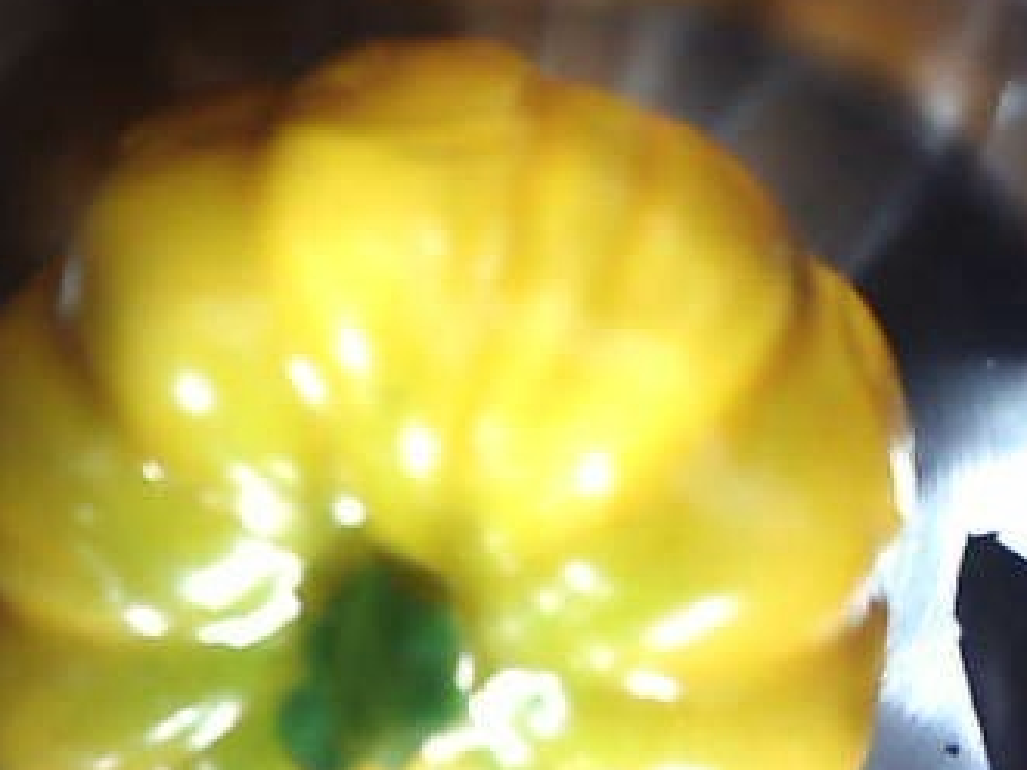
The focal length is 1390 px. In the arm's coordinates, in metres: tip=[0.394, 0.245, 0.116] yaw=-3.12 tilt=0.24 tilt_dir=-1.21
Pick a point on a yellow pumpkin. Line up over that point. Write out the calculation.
Yellow pumpkin: pixel (442, 476)
Spot straight below the gripper: (476, 586)
Error right in the image: about -0.001 m
Error up in the image: about 0.019 m
Image right, in the arm's axes = (cos(yaw), sin(yaw)) = (cos(-3.12), sin(-3.12)) = (-1.000, -0.022)
Image up, in the arm's axes = (-sin(yaw), cos(yaw)) = (0.022, -1.000)
Move = error right * image right + error up * image up = -0.001 * (-1.000, -0.022) + 0.019 * (0.022, -1.000) = (0.001, -0.019) m
Goal = tip + move = (0.394, 0.245) + (0.001, -0.019) = (0.395, 0.226) m
Distance to move = sqrt(0.001^2 + (-0.019)^2) = 0.019 m
Lined up already (within 0.02 m)? 0.019 < 0.02, so yes
